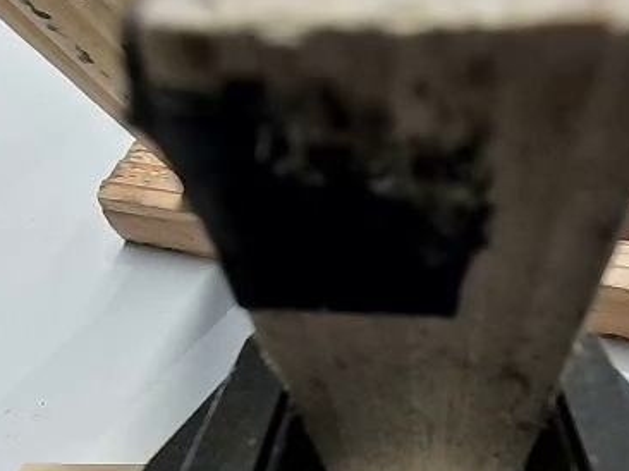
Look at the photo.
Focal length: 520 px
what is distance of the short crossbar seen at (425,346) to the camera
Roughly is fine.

4 cm

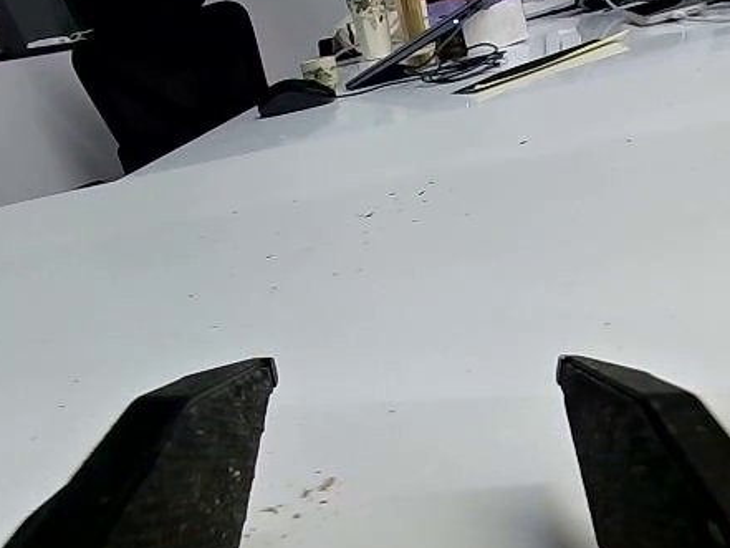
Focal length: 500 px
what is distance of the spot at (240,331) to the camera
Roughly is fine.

20 cm

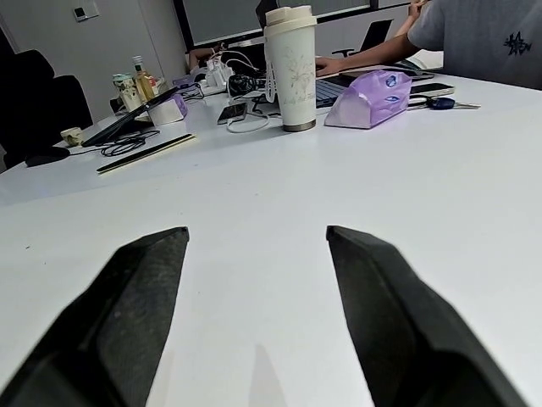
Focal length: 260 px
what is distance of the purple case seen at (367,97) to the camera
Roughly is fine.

40 cm

